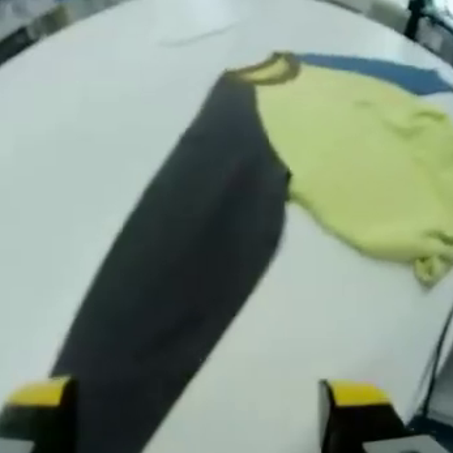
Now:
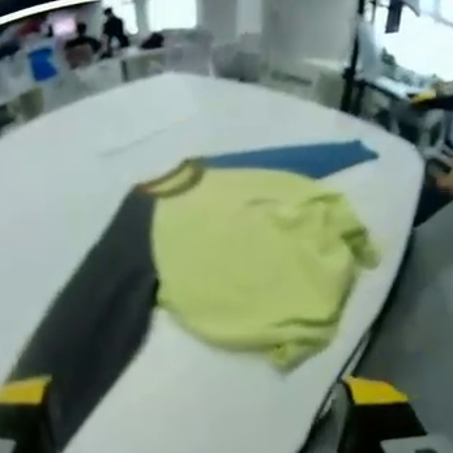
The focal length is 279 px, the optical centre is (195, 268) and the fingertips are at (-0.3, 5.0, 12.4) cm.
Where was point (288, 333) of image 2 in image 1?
[431, 246]
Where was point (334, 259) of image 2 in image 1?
out of view
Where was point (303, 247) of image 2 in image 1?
[424, 159]
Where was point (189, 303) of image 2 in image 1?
[326, 201]
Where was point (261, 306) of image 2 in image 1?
[400, 212]
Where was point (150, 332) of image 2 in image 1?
[288, 229]
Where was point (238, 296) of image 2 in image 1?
[376, 198]
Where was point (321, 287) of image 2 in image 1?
[449, 204]
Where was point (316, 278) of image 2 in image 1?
[443, 194]
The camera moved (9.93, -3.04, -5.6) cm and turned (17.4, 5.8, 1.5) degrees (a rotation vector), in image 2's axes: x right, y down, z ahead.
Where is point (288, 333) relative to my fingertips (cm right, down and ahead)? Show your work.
In image 1: (431, 246)
Lens distortion: too large to triangulate
Depth by eye: about 26.1 cm
Right of the camera: about 9.2 cm
Down from the camera: about 6.5 cm
From the fingertips = (right, down, depth) - fingertips = (9.2, 6.5, 26.1) - (-0.3, 5.0, 12.4) = (9.5, 1.5, 13.7) cm
Between the fingers? no
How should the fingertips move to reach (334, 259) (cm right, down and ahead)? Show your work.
In image 1: out of view, so can't triangulate
Depth by eye: about 30.3 cm
Right of the camera: about 16.6 cm
Down from the camera: about -1.1 cm
From the fingertips = (right, down, depth) - fingertips = (16.6, -1.1, 30.3) - (-0.3, 5.0, 12.4) = (16.9, -6.1, 17.9) cm
Between the fingers? no
